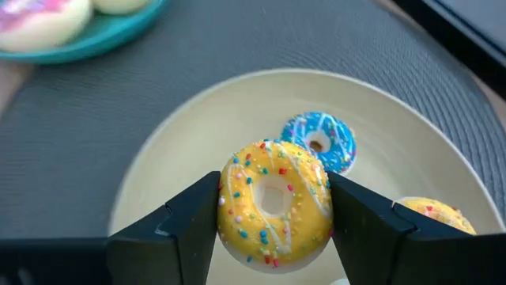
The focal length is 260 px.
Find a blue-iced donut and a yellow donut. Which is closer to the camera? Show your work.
Blue-iced donut: at (315, 131), depth ≈ 16.7 cm
Yellow donut: at (273, 237), depth ≈ 8.6 cm
Comparison: 8.6 < 16.7
Answer: yellow donut
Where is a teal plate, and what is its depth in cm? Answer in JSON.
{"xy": [90, 43], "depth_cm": 19.6}
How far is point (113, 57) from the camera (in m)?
0.229
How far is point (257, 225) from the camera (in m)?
0.088
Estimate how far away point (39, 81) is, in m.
0.216
